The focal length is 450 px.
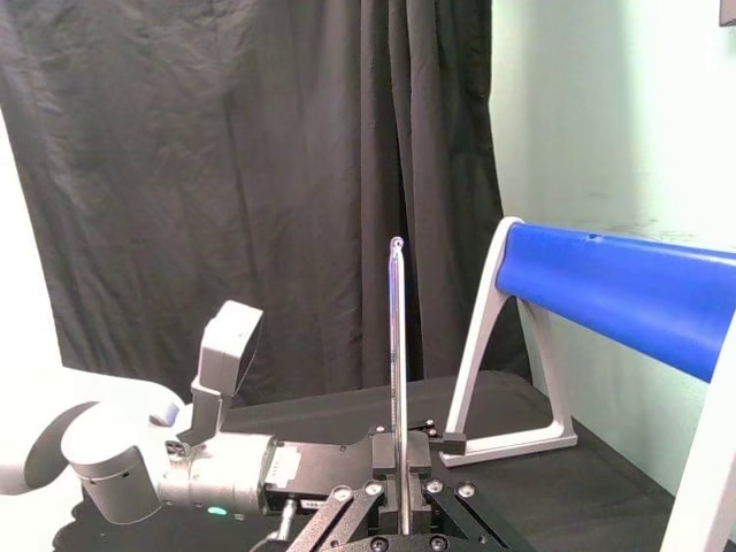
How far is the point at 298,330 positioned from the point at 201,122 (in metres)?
0.615

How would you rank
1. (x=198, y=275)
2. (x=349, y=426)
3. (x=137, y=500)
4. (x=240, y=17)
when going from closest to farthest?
(x=137, y=500) → (x=349, y=426) → (x=240, y=17) → (x=198, y=275)

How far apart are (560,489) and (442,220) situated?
55.7 cm

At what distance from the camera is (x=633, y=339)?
0.959 ft

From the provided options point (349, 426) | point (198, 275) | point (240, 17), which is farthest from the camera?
point (198, 275)

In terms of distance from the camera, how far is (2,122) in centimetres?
128.7

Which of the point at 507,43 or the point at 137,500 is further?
the point at 507,43

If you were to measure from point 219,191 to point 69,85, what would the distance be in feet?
1.719

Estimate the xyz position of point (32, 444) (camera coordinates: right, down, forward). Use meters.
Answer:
(-0.251, 0.119, 0.331)

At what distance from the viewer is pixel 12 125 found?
1304 mm

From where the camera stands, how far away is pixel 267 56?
113.4 cm

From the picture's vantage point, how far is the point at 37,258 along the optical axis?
135.1 centimetres

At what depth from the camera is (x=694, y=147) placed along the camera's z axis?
674mm

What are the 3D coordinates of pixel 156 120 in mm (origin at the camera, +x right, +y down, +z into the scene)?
(-584, -442, 1219)

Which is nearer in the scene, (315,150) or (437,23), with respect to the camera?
(437,23)

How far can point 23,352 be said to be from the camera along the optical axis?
140.9cm

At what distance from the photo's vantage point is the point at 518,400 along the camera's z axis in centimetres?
65.5

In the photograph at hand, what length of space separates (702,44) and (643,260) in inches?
22.20

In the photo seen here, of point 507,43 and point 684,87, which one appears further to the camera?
point 507,43

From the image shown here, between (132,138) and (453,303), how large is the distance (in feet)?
3.249

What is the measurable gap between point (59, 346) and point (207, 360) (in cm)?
146.9

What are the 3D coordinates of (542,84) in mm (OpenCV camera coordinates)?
(391, -458, 1036)

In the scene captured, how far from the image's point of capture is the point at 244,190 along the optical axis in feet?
3.977
